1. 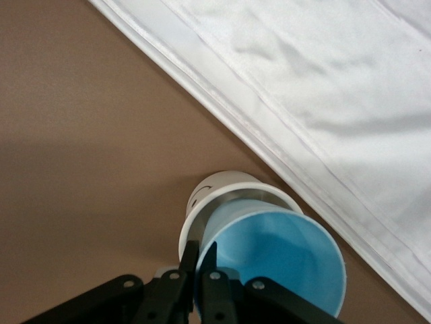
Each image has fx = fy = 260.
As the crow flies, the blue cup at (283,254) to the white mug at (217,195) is 6.8 centimeters.
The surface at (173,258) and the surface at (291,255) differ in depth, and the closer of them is the surface at (291,255).
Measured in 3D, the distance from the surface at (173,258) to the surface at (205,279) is 15.5 centimeters.
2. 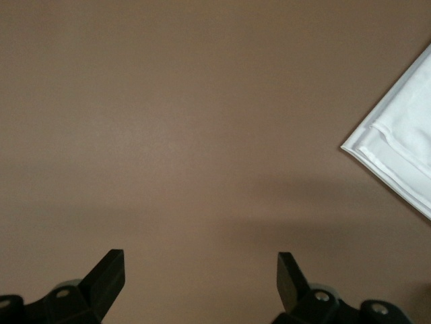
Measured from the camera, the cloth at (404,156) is 36.1 centimeters away.
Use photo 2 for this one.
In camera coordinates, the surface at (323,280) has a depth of 37.9 centimeters.
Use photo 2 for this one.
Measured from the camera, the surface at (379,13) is 36.9 centimeters away.
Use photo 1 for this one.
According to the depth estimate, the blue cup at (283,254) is 19.8 centimeters from the camera.
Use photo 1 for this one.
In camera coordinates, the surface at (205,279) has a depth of 11.6 centimeters.
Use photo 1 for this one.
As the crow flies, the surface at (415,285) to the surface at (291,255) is 19.5 centimeters.
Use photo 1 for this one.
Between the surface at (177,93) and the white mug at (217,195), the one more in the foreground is the white mug at (217,195).
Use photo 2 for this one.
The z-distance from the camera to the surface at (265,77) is 37.7 centimeters.
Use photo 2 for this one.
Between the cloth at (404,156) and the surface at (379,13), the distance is 20.5 centimeters.
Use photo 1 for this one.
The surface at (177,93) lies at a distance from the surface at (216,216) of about 12.5 centimeters.
